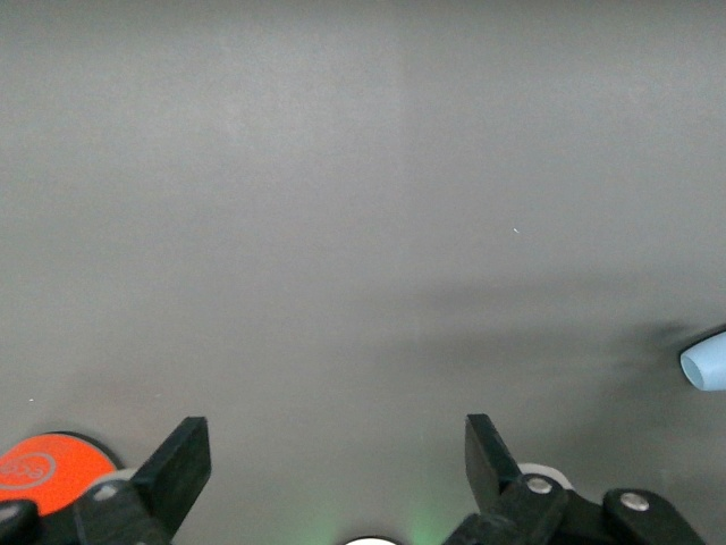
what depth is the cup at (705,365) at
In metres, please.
Roughly 0.56 metres
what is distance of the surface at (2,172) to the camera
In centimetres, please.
Roughly 56 centimetres
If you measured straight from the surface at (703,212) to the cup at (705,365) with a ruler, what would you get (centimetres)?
Roughly 20 centimetres
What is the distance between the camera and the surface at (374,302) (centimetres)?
Roughly 59 centimetres
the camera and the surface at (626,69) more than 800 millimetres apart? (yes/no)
No
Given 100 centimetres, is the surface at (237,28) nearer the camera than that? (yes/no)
Yes
